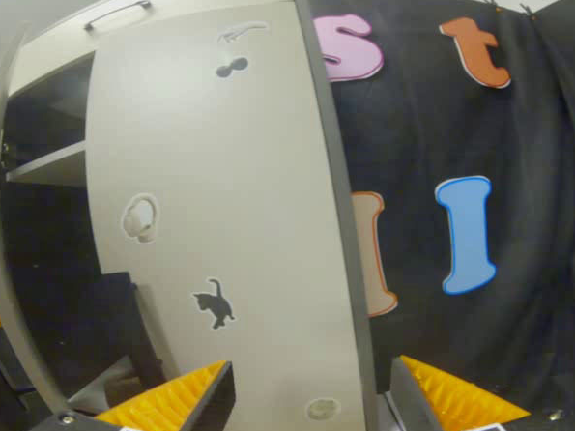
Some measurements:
What's the distance from my viewpoint to pixel (306, 210)? Roughly is fine. Answer: That's 29 cm.
Which lies at the greater depth: pixel (137, 360) or pixel (496, 27)? Answer: Pixel (496, 27) lies farther out.
farther from camera: pixel (344, 370) or pixel (375, 51)? Answer: The farther one is pixel (375, 51).
Is pixel (67, 152) out past 20 cm from the camera? Answer: Yep
the depth at pixel (244, 51)? Roughly is fine. Answer: Somewhere near 29 cm.
How far apart, point to point, are pixel (137, 360) and pixel (244, 51)? Roughly is fine. Answer: About 38 cm apart.
Find the real distance, not the image one, between pixel (344, 370) and pixel (306, 210). Roughly is fine. Answer: ~20 cm
Please determine how far apart pixel (67, 152) and pixel (496, 27) are. Roughly is fine. Answer: I'd say 108 cm.
